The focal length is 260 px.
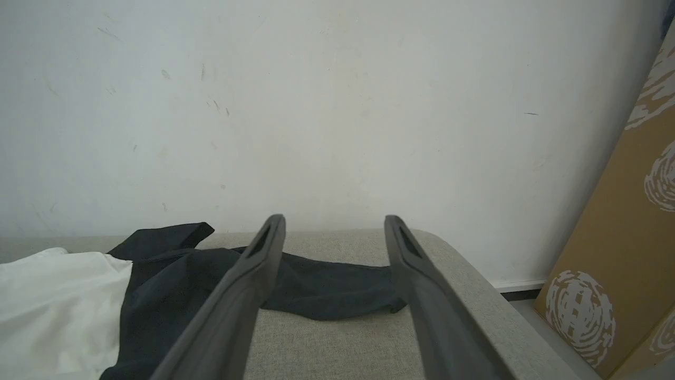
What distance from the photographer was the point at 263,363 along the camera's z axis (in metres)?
0.240

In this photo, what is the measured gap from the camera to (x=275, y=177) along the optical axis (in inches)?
20.73

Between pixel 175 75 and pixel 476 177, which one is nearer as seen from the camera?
pixel 175 75

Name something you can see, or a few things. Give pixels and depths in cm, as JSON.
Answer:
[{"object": "black sleeve", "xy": [327, 288], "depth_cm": 31.7}]

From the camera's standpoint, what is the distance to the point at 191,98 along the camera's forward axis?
449mm

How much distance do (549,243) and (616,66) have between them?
469mm

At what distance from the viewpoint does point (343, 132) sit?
503 millimetres

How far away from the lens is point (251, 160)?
506mm

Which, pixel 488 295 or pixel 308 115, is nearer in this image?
pixel 488 295

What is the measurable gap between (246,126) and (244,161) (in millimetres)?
68

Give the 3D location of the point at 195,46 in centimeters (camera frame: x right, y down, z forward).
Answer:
(-22.5, -23.1, 41.5)

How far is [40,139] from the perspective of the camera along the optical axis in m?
0.451

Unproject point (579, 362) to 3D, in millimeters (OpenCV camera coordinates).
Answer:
(633, 448, 628)

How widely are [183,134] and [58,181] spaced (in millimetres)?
277

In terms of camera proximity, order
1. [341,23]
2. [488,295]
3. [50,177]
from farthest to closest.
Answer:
1. [50,177]
2. [341,23]
3. [488,295]

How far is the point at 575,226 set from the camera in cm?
71.4

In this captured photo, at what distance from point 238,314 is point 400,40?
49.6 centimetres

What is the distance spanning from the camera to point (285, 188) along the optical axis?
0.539 metres
